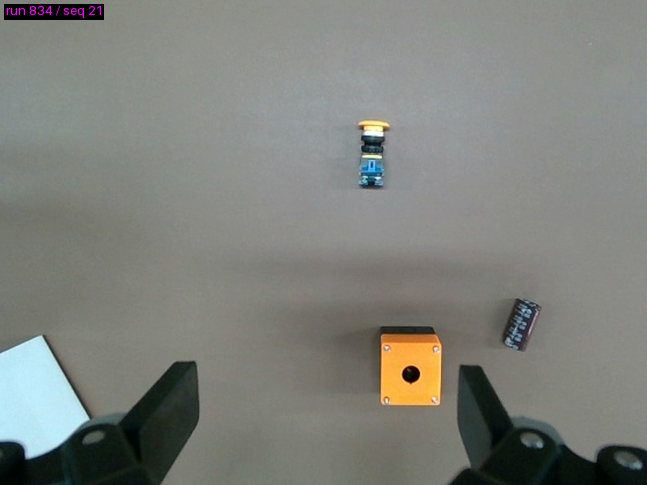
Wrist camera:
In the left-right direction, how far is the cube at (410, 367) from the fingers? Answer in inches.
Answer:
2.9 in right
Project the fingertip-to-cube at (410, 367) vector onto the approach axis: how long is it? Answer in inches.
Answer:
approximately 14.2 in
